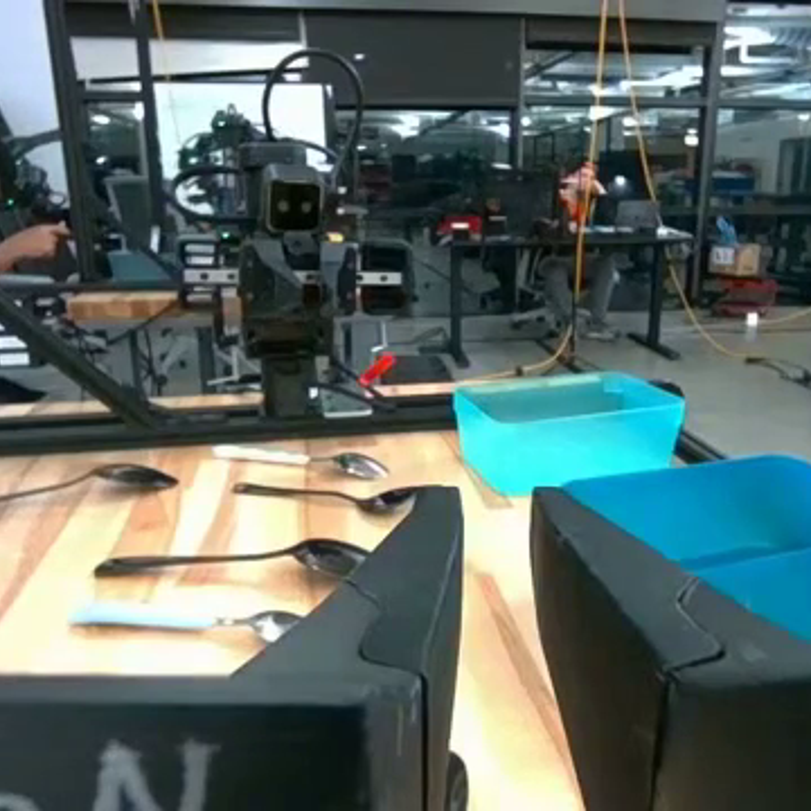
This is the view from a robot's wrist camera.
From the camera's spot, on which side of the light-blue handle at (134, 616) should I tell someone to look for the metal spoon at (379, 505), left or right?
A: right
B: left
A
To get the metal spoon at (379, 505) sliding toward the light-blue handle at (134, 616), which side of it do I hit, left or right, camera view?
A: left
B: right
B
